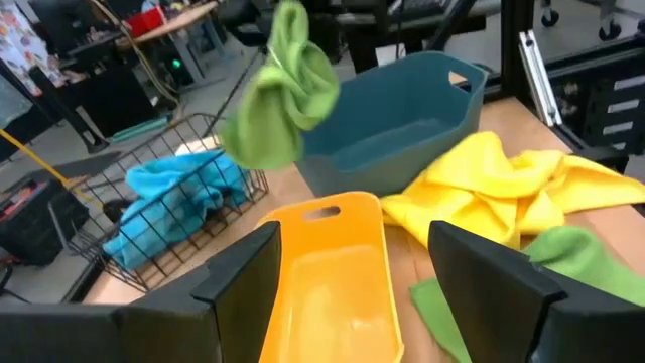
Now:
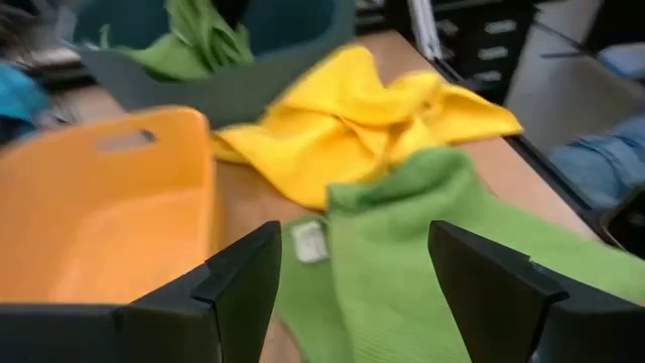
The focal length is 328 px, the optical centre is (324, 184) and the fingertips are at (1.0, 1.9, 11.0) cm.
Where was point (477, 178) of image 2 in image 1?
[602, 253]
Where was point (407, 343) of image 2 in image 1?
out of view
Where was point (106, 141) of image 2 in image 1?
[309, 214]
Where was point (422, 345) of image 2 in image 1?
out of view
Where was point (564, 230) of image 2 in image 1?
out of view
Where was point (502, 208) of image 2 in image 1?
[632, 280]
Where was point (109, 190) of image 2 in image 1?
[307, 244]
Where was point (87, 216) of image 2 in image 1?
[292, 262]
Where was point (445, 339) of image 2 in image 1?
out of view
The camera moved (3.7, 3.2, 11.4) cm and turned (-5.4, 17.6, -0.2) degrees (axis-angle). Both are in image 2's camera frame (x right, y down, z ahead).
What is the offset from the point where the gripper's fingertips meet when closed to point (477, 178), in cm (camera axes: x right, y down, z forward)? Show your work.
Same point in image 1: (602, 253)
Lens distortion: small
Without the rotation = (602, 253) rotated by (5.4, -17.6, 0.2) degrees = (459, 213)
Shift in y = 213 - 178 = 35 px
Pixels from centre = 213 - 184 = 29 px
Depth = (focal length · move down - pixels from centre · move ahead) / shift = (328 · 3.2 - 29 · 11.4) / 35 = (1049.6 - 330.6) / 35 = 719 / 35 = 20.5 cm
Right of the camera = (x - centre x) · depth / focal length = (477 - 324) · 20.5 / 328 = 9.6 cm
Down from the camera = (y - centre y) · depth / focal length = (178 - 184) · 20.5 / 328 = -0.4 cm
From the fingertips = (right, down, depth) - fingertips = (9.6, -0.4, 20.5) - (1.0, 1.9, 11.0) = (8.6, -2.3, 9.5) cm
Between the fingers? no
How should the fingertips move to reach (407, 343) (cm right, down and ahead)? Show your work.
Same point in image 1: out of view, so can't triangulate
Depth ≈ 14.1 cm
Right of the camera = (x - centre x) · depth / focal length = (407 - 324) · 14.1 / 328 = 3.6 cm
Down from the camera = (y - centre y) · depth / focal length = (343 - 184) · 14.1 / 328 = 6.8 cm
From the fingertips = (right, down, depth) - fingertips = (3.6, 6.8, 14.1) - (1.0, 1.9, 11.0) = (2.6, 4.9, 3.1) cm
Between the fingers? no
